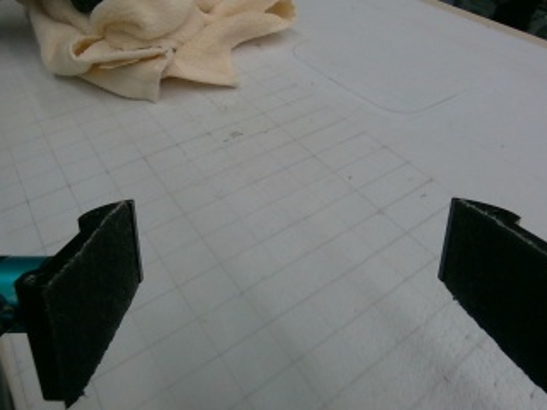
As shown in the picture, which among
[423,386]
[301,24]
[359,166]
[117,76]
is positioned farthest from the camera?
[301,24]

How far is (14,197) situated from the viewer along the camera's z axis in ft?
0.673

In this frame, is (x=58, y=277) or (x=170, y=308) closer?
(x=58, y=277)

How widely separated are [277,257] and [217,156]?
8.6 centimetres

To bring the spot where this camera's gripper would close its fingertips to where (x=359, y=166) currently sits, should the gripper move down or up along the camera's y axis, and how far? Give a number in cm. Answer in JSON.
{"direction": "up", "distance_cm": 3.1}

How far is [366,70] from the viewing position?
1.087 ft

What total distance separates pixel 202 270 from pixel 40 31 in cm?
26.8

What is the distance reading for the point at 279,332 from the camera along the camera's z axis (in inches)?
6.35

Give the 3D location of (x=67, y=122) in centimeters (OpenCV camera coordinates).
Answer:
(-14.8, -5.9, 25.7)

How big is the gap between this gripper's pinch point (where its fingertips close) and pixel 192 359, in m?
0.077

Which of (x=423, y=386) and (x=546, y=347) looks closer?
(x=546, y=347)

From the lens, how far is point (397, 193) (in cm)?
22.7

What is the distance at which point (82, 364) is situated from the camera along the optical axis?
0.228ft

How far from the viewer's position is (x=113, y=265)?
84 millimetres

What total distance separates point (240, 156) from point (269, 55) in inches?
5.79

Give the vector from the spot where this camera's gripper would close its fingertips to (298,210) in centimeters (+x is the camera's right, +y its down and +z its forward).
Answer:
(1.2, -0.3, 9.8)

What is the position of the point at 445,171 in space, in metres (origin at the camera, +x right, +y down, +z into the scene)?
(0.109, -0.021, 0.244)

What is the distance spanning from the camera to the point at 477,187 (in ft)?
0.773

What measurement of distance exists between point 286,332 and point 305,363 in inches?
0.58

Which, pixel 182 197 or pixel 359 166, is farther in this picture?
pixel 359 166

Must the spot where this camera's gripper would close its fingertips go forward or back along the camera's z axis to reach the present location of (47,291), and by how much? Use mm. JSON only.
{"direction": "back", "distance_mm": 53}

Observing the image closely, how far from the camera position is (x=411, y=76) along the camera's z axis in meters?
0.329

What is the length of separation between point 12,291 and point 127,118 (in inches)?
8.65

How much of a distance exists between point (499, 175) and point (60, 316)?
26.0cm

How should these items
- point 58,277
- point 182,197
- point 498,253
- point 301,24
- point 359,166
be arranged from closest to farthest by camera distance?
point 58,277
point 498,253
point 182,197
point 359,166
point 301,24

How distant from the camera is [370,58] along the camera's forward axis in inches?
13.67

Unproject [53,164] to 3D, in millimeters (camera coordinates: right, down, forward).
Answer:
(-139, -25, 225)
